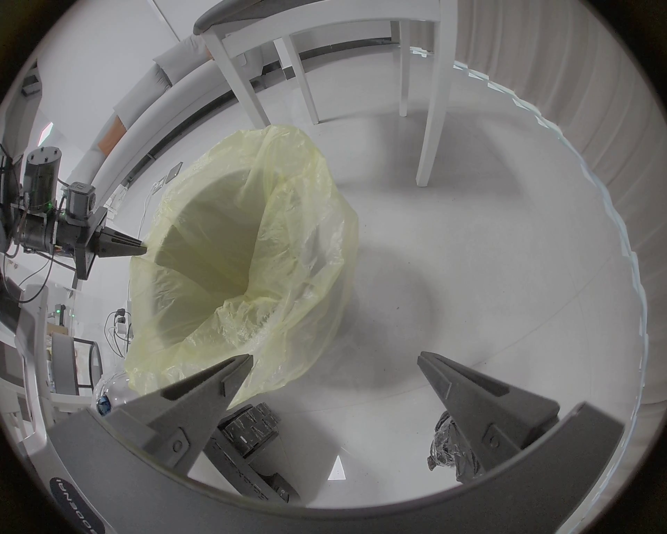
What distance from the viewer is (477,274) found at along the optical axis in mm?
306

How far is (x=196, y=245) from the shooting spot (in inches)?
8.30

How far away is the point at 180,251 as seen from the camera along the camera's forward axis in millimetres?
197

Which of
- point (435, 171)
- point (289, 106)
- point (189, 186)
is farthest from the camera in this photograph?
point (289, 106)

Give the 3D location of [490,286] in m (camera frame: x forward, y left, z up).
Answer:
(0.292, -0.322, -0.038)

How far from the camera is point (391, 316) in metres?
0.321

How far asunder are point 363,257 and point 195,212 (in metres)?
0.303

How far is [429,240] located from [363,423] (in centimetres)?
38.5

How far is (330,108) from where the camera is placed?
61.4 centimetres

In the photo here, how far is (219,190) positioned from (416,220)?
0.372 m

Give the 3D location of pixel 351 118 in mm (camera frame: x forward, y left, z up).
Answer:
(555, -71, 559)

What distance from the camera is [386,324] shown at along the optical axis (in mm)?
319

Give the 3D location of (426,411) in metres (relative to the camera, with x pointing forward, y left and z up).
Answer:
(0.249, -0.171, -0.260)

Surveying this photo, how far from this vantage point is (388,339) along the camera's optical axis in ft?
1.014

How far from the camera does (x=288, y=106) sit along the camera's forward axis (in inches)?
27.93

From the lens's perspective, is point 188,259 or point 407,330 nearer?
point 188,259

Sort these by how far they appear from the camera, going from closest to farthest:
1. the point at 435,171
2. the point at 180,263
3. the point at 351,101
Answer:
1. the point at 180,263
2. the point at 435,171
3. the point at 351,101

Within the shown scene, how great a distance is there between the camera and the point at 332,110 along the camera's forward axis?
60.3 centimetres

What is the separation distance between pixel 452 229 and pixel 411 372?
304 millimetres

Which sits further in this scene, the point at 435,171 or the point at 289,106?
the point at 289,106

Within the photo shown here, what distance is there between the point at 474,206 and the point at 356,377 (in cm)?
46.0

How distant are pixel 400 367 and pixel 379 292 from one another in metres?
0.144

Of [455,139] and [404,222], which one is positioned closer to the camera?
[404,222]
